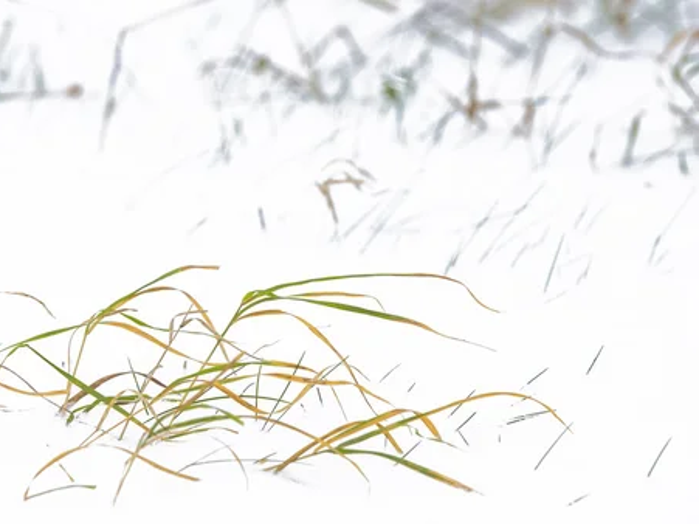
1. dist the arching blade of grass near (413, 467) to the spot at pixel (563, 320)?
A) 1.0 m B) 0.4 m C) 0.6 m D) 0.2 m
B)
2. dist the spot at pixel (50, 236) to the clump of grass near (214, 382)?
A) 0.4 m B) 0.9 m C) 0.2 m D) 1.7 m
A)
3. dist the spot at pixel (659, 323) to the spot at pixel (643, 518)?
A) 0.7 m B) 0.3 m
B)
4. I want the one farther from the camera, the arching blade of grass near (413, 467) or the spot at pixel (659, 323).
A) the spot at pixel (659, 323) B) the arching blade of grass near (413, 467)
A)
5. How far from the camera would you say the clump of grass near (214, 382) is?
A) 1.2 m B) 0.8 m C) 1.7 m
A)
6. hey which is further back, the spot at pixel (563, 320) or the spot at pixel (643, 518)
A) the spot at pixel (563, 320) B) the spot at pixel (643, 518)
A)
